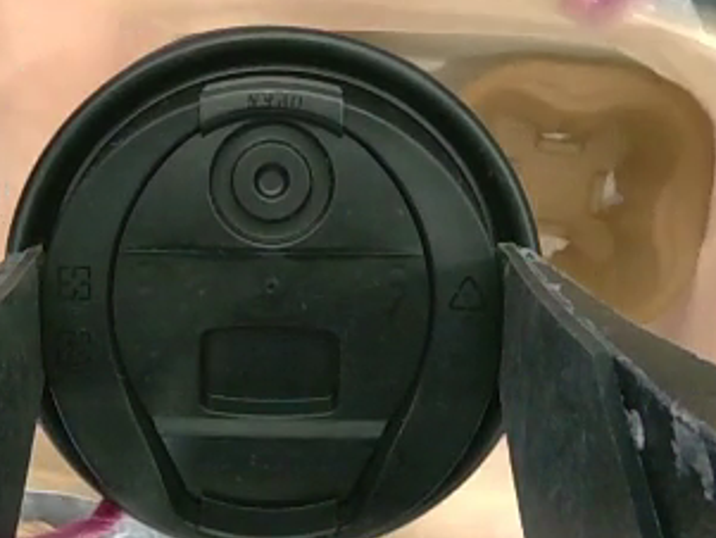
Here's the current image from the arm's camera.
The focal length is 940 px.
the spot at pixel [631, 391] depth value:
0.096 m
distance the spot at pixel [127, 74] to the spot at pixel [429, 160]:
0.049 m
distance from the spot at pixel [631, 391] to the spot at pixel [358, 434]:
0.056 m
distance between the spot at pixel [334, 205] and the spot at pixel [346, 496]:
0.043 m
